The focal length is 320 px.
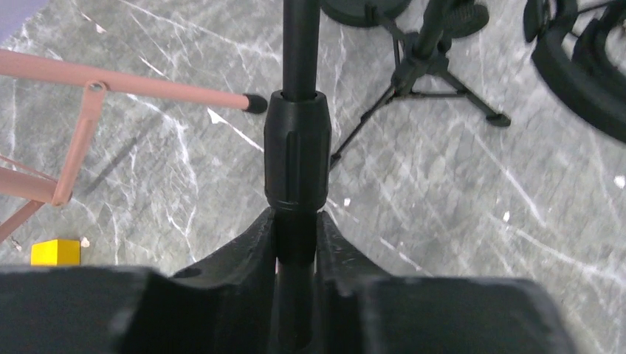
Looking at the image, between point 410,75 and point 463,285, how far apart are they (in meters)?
0.23

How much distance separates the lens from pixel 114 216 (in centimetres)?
31.4

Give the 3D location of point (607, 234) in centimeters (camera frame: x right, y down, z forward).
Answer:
(25.5, 4.8, 27.3)

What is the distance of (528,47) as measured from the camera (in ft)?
1.07

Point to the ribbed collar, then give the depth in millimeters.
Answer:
(297, 147), 115 millimeters

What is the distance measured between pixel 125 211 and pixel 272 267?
0.25m

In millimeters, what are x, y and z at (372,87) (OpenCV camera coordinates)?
(62, -94, 328)

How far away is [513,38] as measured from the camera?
1.081ft

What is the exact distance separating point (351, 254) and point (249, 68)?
0.30 m

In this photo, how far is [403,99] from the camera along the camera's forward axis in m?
0.32

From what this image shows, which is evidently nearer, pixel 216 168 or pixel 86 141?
pixel 86 141

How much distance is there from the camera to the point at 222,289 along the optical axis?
6.2 centimetres

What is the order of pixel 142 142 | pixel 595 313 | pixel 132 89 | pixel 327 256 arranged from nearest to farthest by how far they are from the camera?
pixel 327 256 → pixel 132 89 → pixel 595 313 → pixel 142 142

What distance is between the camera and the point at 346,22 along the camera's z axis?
1.137ft

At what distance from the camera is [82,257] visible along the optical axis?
1.003 ft

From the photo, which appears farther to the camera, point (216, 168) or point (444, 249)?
point (216, 168)

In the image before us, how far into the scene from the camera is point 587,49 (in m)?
0.11

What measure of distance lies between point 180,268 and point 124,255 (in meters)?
0.06
